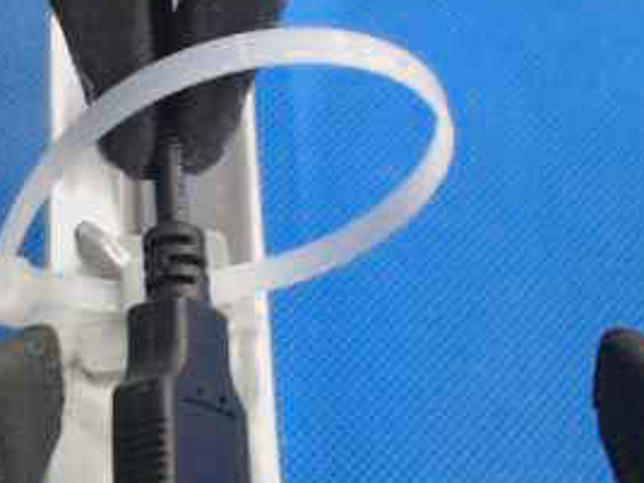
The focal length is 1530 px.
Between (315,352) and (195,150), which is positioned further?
(315,352)

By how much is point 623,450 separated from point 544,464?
7.6 cm

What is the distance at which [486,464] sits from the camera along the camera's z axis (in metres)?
0.219

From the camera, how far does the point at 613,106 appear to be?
256mm

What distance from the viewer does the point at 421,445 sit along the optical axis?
0.220 m

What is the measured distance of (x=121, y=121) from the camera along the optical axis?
15.7 cm

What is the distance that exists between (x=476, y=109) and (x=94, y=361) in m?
0.089

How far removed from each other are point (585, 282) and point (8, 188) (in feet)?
0.296

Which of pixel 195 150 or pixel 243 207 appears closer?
pixel 195 150

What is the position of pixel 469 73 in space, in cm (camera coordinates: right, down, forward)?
(2.5, -2.8, 25.7)

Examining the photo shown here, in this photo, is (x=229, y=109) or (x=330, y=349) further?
(x=330, y=349)

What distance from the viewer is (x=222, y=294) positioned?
7.70 inches

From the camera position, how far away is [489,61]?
259 millimetres

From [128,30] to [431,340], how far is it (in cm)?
9.5

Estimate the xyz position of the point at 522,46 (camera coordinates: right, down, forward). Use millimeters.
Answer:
(34, -33, 262)

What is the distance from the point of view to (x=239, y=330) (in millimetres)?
197

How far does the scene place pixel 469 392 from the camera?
225 mm
